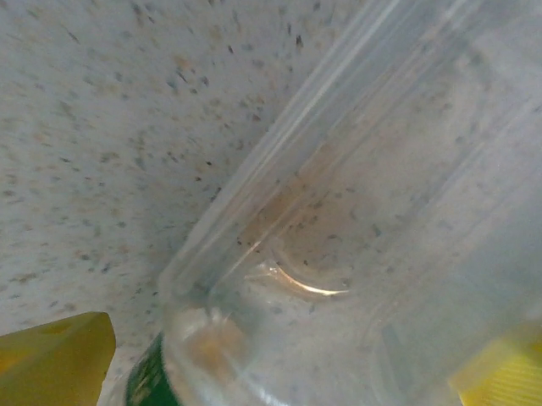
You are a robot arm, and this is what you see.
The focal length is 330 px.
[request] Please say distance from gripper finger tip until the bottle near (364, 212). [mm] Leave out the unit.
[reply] 45
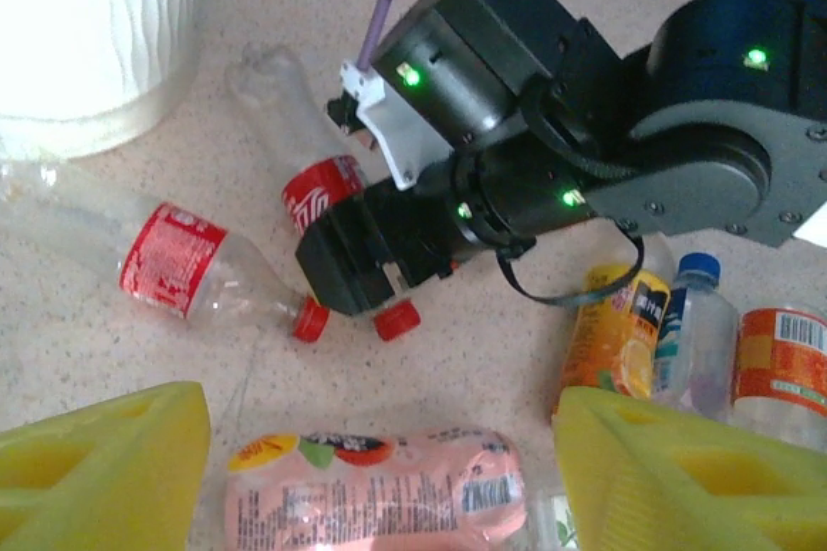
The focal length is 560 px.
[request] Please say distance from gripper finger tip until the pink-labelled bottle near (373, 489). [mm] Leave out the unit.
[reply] 233
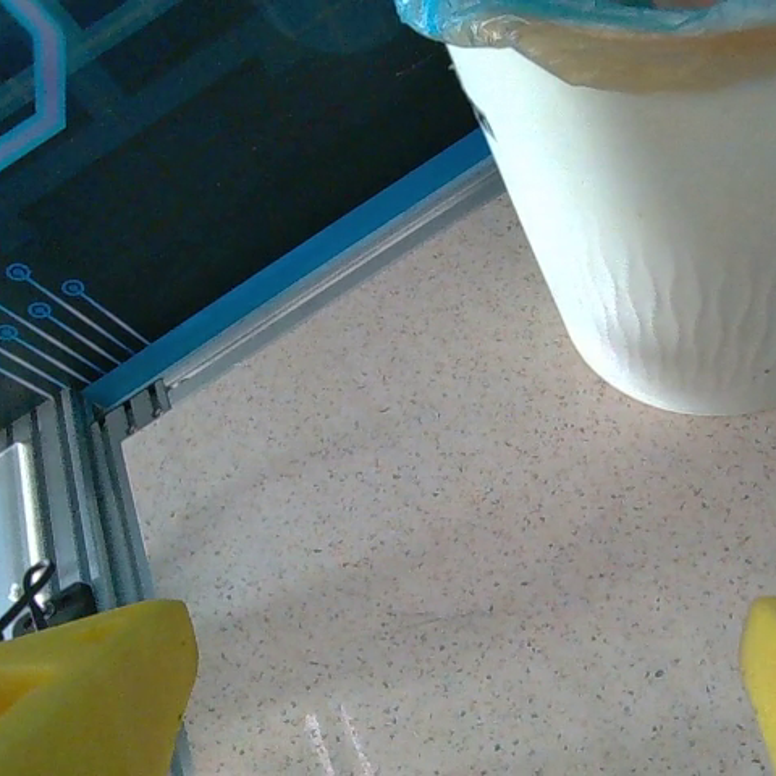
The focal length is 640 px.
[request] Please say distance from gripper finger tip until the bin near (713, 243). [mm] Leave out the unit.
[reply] 214
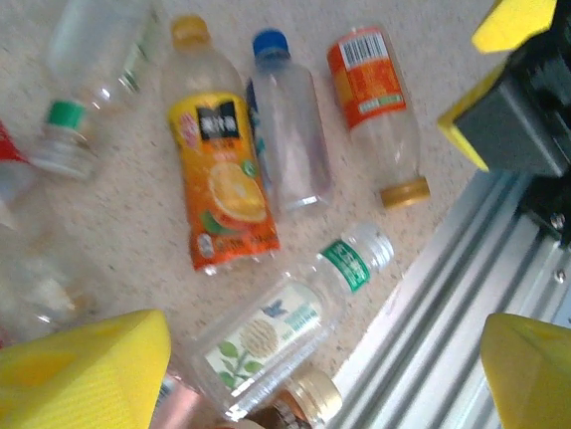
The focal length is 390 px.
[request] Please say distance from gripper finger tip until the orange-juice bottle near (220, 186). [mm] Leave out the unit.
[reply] 187
